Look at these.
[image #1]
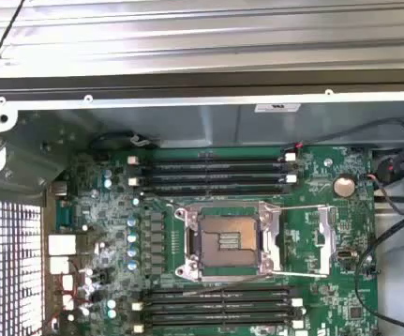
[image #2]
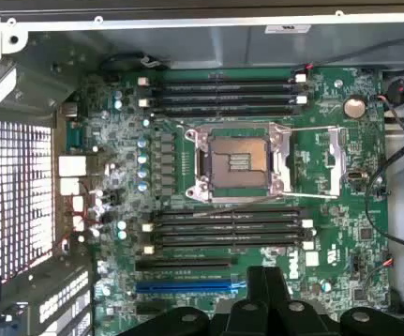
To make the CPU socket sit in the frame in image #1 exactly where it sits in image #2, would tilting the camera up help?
no
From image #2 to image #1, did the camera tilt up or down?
up
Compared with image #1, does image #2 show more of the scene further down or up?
down
